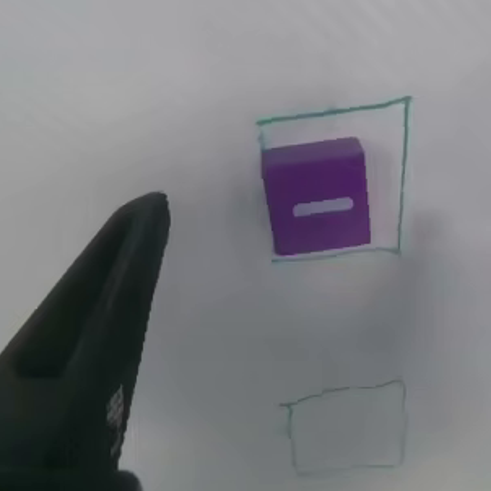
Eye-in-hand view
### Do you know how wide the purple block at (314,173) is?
2.9 cm

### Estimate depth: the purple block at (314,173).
15.0 cm

